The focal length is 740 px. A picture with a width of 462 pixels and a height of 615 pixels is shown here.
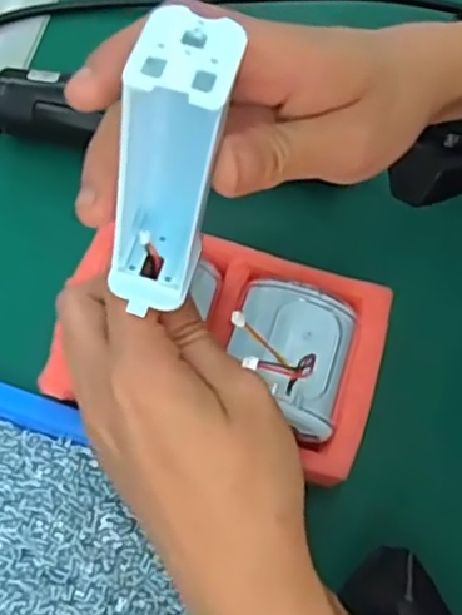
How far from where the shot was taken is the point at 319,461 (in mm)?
335

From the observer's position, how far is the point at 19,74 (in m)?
0.39

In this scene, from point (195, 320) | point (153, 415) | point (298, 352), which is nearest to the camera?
point (153, 415)

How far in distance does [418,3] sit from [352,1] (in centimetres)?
3.8

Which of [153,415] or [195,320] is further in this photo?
[195,320]

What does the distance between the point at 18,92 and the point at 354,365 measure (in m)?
0.22

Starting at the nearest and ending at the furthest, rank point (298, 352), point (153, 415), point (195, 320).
point (153, 415) < point (195, 320) < point (298, 352)

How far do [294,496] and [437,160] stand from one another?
6.14 inches

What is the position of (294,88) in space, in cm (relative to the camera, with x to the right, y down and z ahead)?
(1.9, -6.7, 21.9)

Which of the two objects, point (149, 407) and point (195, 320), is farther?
point (195, 320)

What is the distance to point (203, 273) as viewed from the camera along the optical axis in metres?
0.34

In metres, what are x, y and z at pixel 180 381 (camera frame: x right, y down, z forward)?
(-0.017, 0.023, 0.243)

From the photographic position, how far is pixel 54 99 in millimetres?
377

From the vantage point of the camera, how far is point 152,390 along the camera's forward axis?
0.776ft

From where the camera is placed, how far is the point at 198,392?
9.67 inches

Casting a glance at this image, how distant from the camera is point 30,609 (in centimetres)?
33.6

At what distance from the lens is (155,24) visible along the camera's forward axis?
0.18m

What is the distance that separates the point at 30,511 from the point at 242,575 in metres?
0.14

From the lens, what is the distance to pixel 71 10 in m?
0.43

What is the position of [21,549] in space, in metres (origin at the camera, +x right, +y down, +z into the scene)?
(-0.096, 0.109, 0.344)

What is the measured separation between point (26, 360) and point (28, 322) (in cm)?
2.1

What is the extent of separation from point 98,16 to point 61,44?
0.03 meters

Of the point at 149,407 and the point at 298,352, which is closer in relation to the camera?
the point at 149,407
